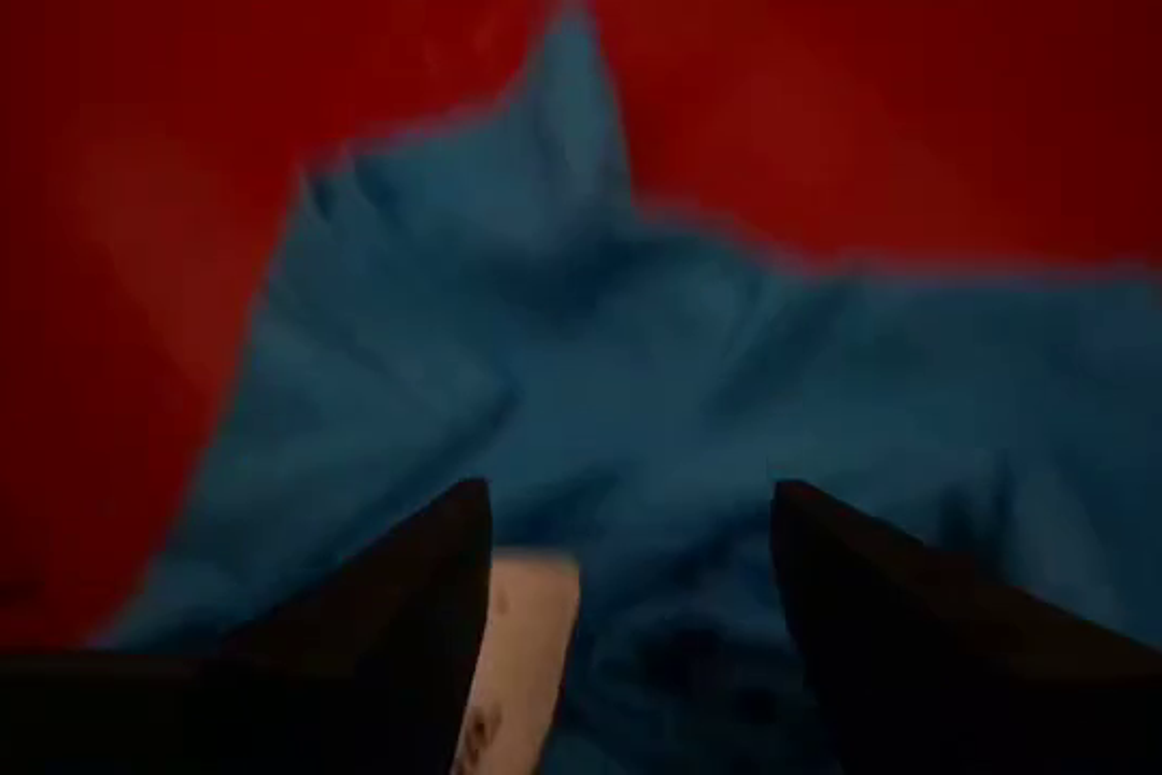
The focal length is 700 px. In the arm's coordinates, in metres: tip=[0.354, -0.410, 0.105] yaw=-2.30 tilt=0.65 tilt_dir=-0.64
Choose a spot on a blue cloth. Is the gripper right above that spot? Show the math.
Blue cloth: at (515, 334)
Going straight down, the gripper lands at: (623, 528)
Error right in the image ≈ -0.025 m
Error up in the image ≈ 0.047 m
Image right, in the arm's axes = (cos(yaw), sin(yaw)) = (cos(-2.30), sin(-2.30)) = (-0.666, -0.746)
Image up, in the arm's axes = (-sin(yaw), cos(yaw)) = (0.746, -0.666)
Move = error right · image right + error up · image up = -0.025 · (-0.666, -0.746) + 0.047 · (0.746, -0.666) = (0.052, -0.013) m
New position = tip + move = (0.354, -0.410) + (0.052, -0.013) = (0.406, -0.423) m
Length of the move = √(0.052² + (-0.013)²) = 0.054 m
Lined up (within 0.02 m)? 0.054 ≥ 0.02, so no
